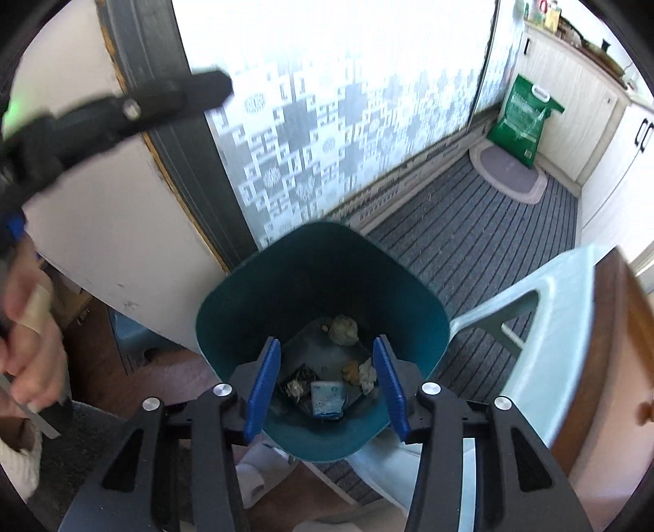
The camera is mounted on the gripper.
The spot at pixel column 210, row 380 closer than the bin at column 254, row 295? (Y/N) N
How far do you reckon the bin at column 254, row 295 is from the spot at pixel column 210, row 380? roughly 0.472 metres
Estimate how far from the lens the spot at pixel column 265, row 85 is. roughly 0.214 metres
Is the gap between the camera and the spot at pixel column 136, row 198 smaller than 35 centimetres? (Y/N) Y
